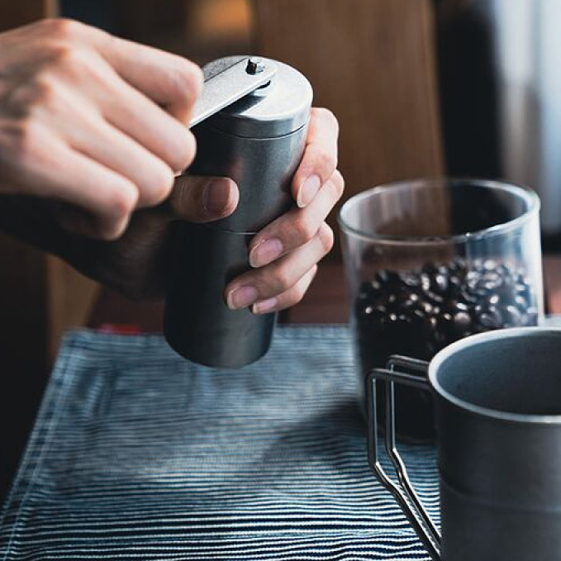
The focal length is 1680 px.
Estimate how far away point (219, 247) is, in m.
0.75
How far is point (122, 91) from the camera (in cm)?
64.9
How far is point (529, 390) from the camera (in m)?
0.68
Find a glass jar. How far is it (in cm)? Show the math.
Position in the image: (438, 271)
Edge pixels: (358, 382), (507, 184)
Apparent size = sqrt((507 - 358)^2 + (382 - 184)^2) = 248 px
Real size ≈ 12.3 cm
Distance from the camera = focal length * real size / apparent size = 1680 * 12.3 / 248 = 83.3 cm
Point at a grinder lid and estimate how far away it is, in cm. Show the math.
Position in the image: (264, 103)
Edge pixels: (206, 121), (312, 100)
Apparent size = sqrt((312 - 206)^2 + (121 - 100)^2) = 108 px
Real size ≈ 4.6 cm
Distance from the camera = focal length * real size / apparent size = 1680 * 4.6 / 108 = 71.6 cm
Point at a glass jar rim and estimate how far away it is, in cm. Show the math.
Position in the image: (439, 183)
Edge pixels: (338, 217), (539, 204)
Apparent size = sqrt((539 - 338)^2 + (217 - 204)^2) = 201 px
Real size ≈ 10.3 cm
Distance from the camera = focal length * real size / apparent size = 1680 * 10.3 / 201 = 86.1 cm
